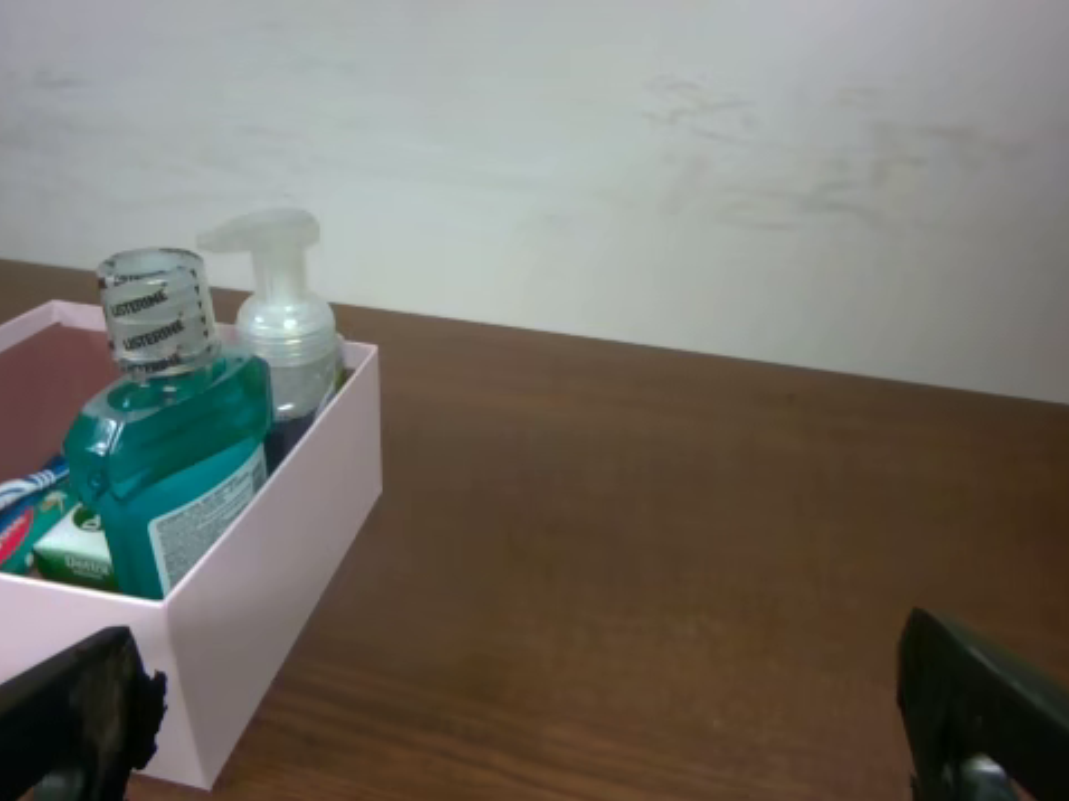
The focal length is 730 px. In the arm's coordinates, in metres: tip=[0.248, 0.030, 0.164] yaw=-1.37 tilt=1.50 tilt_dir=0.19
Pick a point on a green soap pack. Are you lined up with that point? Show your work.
Green soap pack: pixel (68, 551)
Where the gripper would land if lowered vertically: below the picture
Offset right in the picture ≈ -0.184 m
Offset up in the picture ≈ 0.188 m
Picture right, in the arm's axes = (cos(yaw), sin(yaw)) = (cos(-1.37), sin(-1.37)) = (0.199, -0.980)
Picture up, in the arm's axes = (-sin(yaw), cos(yaw)) = (0.980, 0.199)
Move = offset right · picture right + offset up · picture up = -0.184 · (0.199, -0.980) + 0.188 · (0.980, 0.199) = (0.148, 0.218) m
Target = tip + move = (0.248, 0.030) + (0.148, 0.218) = (0.396, 0.248) m
Length of the move = √(0.148² + 0.218²) = 0.263 m
Lined up (within 0.02 m)? 0.263 ≥ 0.02, so no
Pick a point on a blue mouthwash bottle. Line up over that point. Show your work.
Blue mouthwash bottle: pixel (164, 448)
Where the gripper would land if lowered vertically: below the picture
Offset right in the picture ≈ -0.104 m
Offset up in the picture ≈ 0.132 m
Picture right, in the arm's axes = (cos(yaw), sin(yaw)) = (cos(-1.37), sin(-1.37)) = (0.199, -0.980)
Picture up, in the arm's axes = (-sin(yaw), cos(yaw)) = (0.980, 0.199)
Move = offset right · picture right + offset up · picture up = -0.104 · (0.199, -0.980) + 0.132 · (0.980, 0.199) = (0.109, 0.128) m
Target = tip + move = (0.248, 0.030) + (0.109, 0.128) = (0.357, 0.158) m
Length of the move = √(0.109² + 0.128²) = 0.168 m
Lined up before the move (within 0.02 m)? 0.168 ≥ 0.02, so no
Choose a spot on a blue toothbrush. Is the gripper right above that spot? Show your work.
Blue toothbrush: pixel (10, 491)
Where the gripper would land if lowered vertically: below the picture
Offset right in the picture ≈ -0.235 m
Offset up in the picture ≈ 0.228 m
Picture right, in the arm's axes = (cos(yaw), sin(yaw)) = (cos(-1.37), sin(-1.37)) = (0.199, -0.980)
Picture up, in the arm's axes = (-sin(yaw), cos(yaw)) = (0.980, 0.199)
Move = offset right · picture right + offset up · picture up = -0.235 · (0.199, -0.980) + 0.228 · (0.980, 0.199) = (0.177, 0.276) m
Target = tip + move = (0.248, 0.030) + (0.177, 0.276) = (0.425, 0.306) m
Length of the move = √(0.177² + 0.276²) = 0.328 m
Lined up (within 0.02 m)? 0.328 ≥ 0.02, so no
